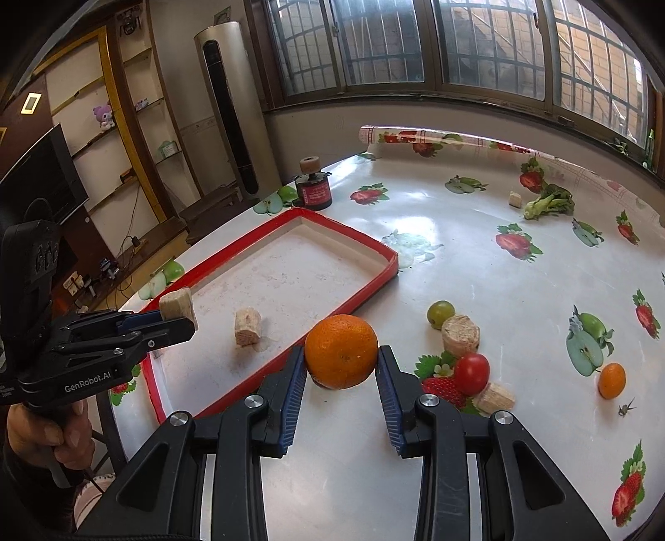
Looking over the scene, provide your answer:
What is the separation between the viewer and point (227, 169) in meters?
1.918

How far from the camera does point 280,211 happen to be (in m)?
0.448

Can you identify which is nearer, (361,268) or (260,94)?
(361,268)

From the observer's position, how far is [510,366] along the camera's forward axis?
18.7 cm

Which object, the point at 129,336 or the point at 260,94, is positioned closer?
the point at 129,336

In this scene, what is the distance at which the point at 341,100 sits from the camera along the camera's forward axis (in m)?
1.308

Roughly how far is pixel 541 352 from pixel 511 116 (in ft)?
3.886

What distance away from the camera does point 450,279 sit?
0.271 m

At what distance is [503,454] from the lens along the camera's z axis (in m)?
0.046

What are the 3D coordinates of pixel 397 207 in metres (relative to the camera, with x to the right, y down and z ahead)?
(0.096, -0.130, 0.399)

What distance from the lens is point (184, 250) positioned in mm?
1586

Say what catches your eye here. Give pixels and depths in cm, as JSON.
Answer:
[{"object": "cherry tomato", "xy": [472, 372], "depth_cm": 17.1}, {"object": "green fruit", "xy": [442, 313], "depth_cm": 21.9}, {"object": "rolled cloth", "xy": [416, 135], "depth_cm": 46.0}]

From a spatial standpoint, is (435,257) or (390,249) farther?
(435,257)

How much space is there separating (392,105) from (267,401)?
1527mm

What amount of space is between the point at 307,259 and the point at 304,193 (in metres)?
0.146

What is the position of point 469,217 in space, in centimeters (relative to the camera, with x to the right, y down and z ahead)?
(20.3, -10.7, 35.3)

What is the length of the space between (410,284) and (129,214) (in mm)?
2170

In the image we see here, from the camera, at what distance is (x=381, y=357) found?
4.26 inches
